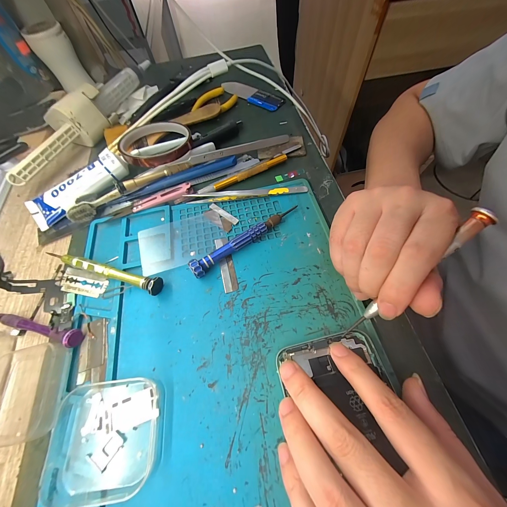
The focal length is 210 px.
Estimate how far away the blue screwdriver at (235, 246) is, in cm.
20.9
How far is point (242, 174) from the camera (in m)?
0.253
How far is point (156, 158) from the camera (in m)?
0.264
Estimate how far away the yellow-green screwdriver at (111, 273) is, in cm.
20.3
